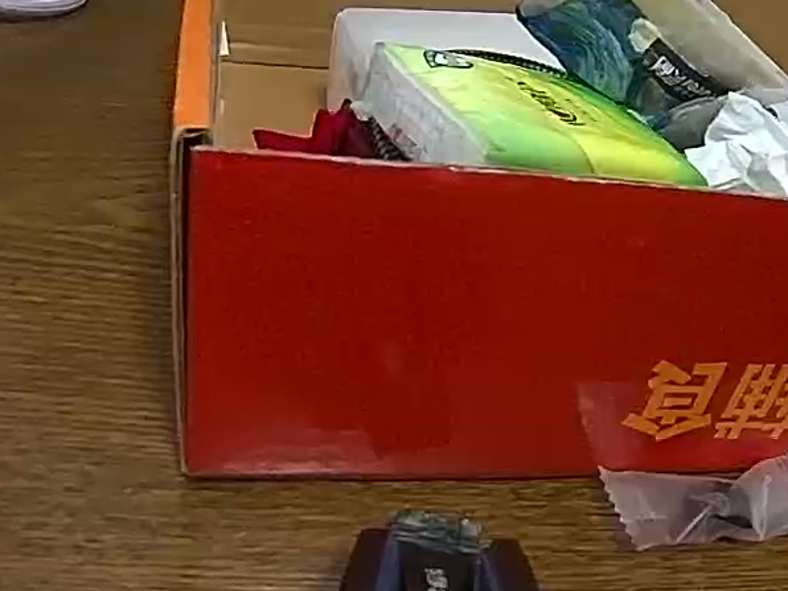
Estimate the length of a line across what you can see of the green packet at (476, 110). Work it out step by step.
True size ~ 6.8 cm
Edge pixels: (361, 96), (655, 133)
Size in pixels = sqrt((655 - 361)**2 + (133 - 96)**2) = 296 px
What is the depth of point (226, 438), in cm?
18.1
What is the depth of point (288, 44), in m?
0.363
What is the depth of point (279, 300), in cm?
16.3
